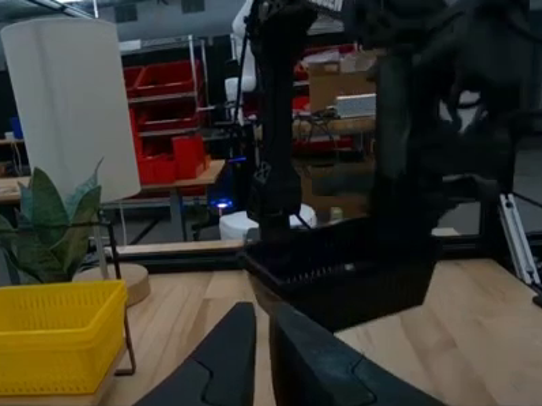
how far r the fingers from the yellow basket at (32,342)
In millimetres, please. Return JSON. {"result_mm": 333}
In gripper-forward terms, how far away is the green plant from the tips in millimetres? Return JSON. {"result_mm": 368}
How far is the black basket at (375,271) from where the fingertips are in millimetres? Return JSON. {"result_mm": 302}
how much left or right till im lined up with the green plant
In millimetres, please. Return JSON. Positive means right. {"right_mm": -218}
